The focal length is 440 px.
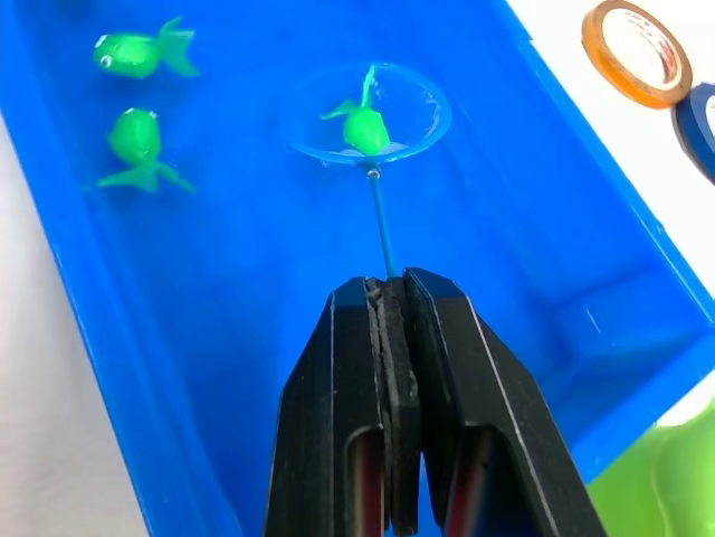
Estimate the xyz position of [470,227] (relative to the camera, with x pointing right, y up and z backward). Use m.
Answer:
(0.057, 0.019, -0.221)

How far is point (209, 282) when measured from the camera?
0.178m

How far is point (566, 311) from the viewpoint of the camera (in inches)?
8.25

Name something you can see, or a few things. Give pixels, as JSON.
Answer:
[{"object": "net", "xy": [369, 112]}]

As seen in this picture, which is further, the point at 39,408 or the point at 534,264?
the point at 534,264

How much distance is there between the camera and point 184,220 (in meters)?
0.183

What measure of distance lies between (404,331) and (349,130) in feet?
0.412

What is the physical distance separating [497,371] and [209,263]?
14.5 centimetres

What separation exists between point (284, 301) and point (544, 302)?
0.125 m

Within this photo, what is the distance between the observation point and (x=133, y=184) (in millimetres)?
181

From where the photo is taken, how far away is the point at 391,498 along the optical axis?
0.212 feet

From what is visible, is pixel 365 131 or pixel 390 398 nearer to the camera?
pixel 390 398

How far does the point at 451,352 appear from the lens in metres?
0.063

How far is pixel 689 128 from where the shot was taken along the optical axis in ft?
1.100

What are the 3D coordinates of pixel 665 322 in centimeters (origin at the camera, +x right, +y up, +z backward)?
(12.4, -2.3, -17.5)

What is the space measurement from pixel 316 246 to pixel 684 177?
0.295 metres

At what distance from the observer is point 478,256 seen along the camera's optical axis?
0.216 meters
